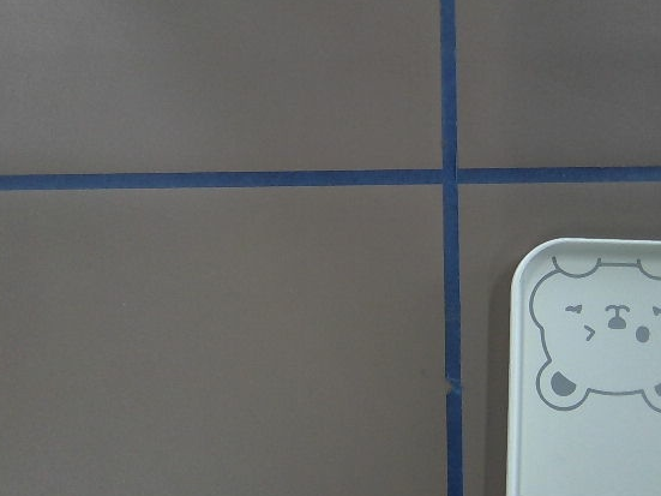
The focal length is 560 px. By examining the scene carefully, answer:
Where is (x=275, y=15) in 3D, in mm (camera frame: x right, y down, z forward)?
(-36, -153, 373)

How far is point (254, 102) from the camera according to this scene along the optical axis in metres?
0.371

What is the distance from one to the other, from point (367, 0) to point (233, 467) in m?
0.318

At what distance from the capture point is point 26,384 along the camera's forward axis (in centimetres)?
36.5

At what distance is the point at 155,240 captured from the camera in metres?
0.368

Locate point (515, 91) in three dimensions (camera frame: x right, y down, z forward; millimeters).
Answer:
(121, -102, 367)

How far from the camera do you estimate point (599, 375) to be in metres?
0.356

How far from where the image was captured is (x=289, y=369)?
1.188ft

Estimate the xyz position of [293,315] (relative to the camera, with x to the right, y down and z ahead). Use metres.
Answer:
(-0.024, 0.044, 0.364)

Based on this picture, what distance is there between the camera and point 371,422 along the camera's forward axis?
0.359m

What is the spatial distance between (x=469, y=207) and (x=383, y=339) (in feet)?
0.338

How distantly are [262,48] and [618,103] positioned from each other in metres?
0.236

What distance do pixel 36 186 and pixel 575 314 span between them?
14.25 inches

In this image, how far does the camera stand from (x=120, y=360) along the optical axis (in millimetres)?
365

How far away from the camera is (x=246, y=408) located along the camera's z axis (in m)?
0.362

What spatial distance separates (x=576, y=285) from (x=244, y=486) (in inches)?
9.93

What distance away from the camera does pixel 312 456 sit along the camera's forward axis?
1.178 feet

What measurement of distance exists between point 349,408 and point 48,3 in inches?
13.15
